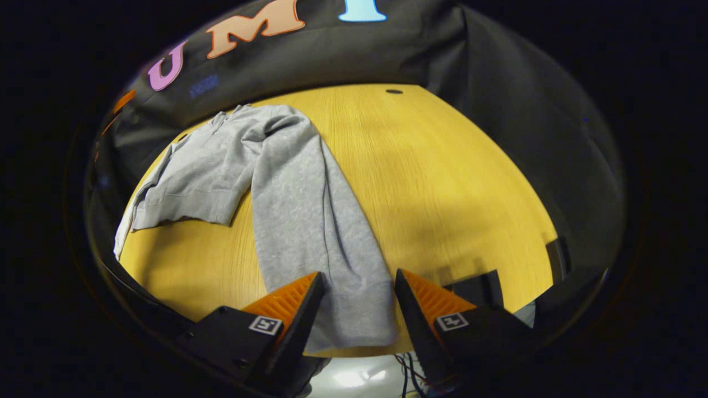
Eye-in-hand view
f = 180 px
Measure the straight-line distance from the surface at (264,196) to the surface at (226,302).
6.3in
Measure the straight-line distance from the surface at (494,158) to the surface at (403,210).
9.3in
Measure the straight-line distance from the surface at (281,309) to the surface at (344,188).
6.2in
